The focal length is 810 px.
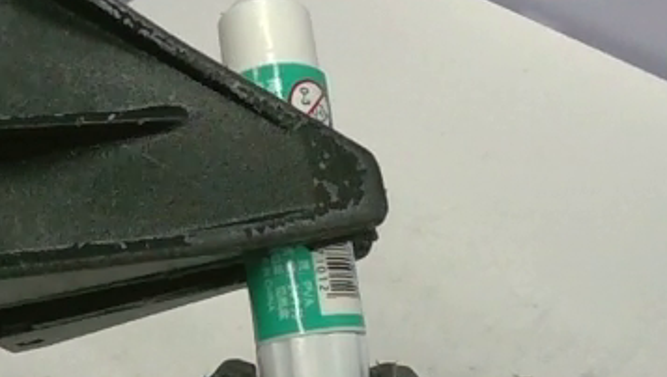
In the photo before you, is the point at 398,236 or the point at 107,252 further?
the point at 398,236

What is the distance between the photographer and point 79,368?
0.479 m

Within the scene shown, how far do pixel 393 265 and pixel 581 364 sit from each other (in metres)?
0.131

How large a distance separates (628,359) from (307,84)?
0.388 meters

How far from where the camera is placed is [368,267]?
51.9 centimetres

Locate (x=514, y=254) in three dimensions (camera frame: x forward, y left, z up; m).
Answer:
(0.522, -0.117, -0.043)

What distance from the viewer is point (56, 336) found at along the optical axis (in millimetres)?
161

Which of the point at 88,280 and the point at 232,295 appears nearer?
the point at 88,280

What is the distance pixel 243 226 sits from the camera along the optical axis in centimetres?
12.6

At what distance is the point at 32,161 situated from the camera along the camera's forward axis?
0.417ft

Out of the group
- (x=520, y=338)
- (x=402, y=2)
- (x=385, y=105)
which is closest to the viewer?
(x=520, y=338)

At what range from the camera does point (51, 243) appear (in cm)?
12.4

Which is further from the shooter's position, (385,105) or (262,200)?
(385,105)

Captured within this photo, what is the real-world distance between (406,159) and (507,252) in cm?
10.3

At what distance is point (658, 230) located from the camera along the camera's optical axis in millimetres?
530

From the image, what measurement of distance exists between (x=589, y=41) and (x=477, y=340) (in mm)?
294

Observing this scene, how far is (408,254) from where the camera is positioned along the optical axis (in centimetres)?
52.6

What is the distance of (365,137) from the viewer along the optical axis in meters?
0.594

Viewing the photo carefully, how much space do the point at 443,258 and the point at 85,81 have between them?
41.0 centimetres

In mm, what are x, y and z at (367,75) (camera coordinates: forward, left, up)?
(637, -26, 85)

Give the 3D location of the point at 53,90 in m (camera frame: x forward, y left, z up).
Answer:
(0.131, 0.044, 0.015)

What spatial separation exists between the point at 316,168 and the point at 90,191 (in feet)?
0.117

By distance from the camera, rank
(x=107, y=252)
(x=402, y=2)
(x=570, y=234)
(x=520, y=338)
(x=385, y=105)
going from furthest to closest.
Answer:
1. (x=402, y=2)
2. (x=385, y=105)
3. (x=570, y=234)
4. (x=520, y=338)
5. (x=107, y=252)
